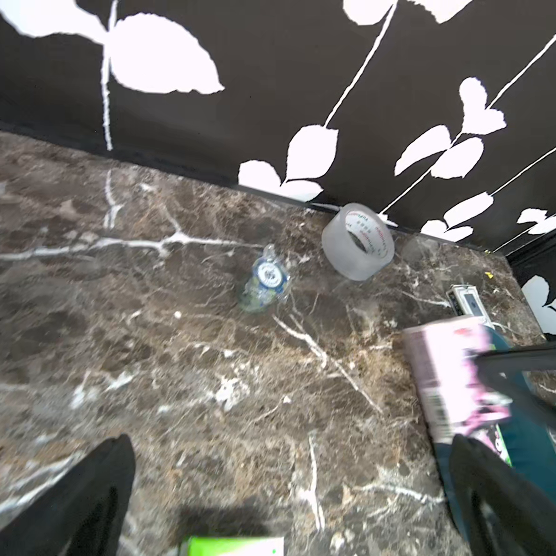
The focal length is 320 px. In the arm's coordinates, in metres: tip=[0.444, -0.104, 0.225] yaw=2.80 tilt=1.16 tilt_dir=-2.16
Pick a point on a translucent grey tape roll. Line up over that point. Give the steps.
Translucent grey tape roll: pixel (357, 259)
Spot straight below the gripper: (167, 491)
Error right in the image ≈ 0.185 m
Error up in the image ≈ 0.250 m
Image right, in the arm's axes = (cos(yaw), sin(yaw)) = (cos(2.80), sin(2.80)) = (-0.942, 0.335)
Image up, in the arm's axes = (-sin(yaw), cos(yaw)) = (-0.335, -0.942)
Move = error right * image right + error up * image up = 0.185 * (-0.942, 0.335) + 0.250 * (-0.335, -0.942) = (-0.258, -0.174) m
Goal = tip + move = (0.444, -0.104) + (-0.258, -0.174) = (0.186, -0.278) m
Length of the move = sqrt((-0.258)^2 + (-0.174)^2) = 0.311 m
Lined up to begin with (within 0.02 m)? 0.311 >= 0.02, so no
